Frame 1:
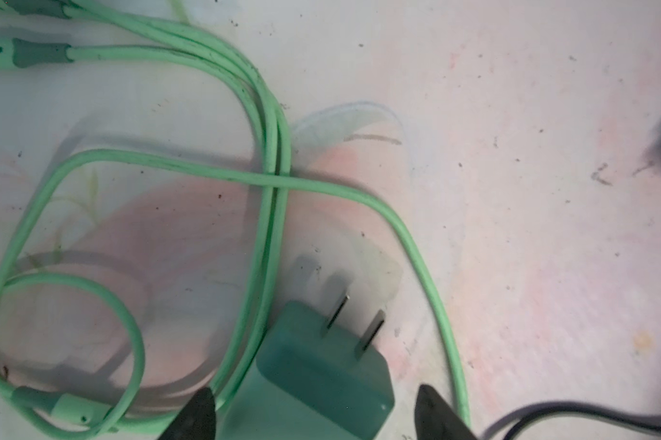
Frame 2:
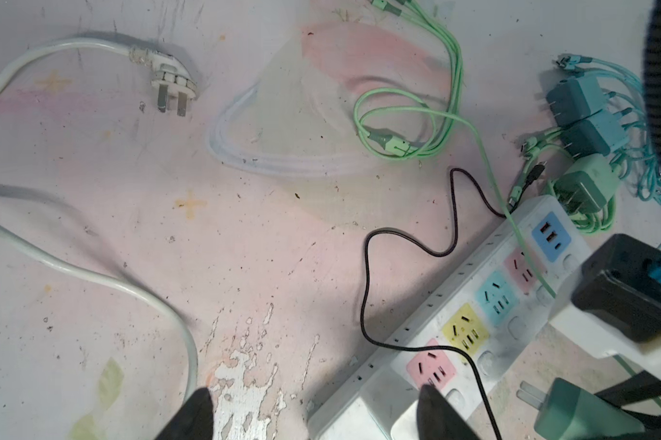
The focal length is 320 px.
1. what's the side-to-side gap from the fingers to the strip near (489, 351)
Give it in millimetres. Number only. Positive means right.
+154
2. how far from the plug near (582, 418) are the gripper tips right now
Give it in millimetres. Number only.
212
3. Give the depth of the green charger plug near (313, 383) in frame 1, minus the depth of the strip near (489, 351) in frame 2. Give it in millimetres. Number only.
-177
